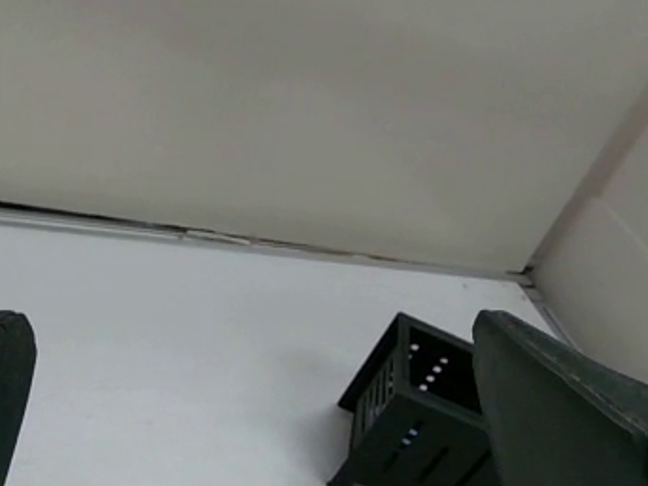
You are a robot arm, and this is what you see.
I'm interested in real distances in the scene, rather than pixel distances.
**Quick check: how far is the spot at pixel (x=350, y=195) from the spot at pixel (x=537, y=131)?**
10.1 inches

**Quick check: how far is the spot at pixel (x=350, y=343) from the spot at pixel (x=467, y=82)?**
13.0 inches

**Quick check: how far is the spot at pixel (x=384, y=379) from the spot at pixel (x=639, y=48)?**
22.5 inches

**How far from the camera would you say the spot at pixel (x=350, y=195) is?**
36.0 inches

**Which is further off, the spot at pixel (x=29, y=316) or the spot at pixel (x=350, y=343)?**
The spot at pixel (x=350, y=343)

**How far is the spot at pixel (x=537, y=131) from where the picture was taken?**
37.7 inches

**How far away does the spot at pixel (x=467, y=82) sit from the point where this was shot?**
34.1 inches

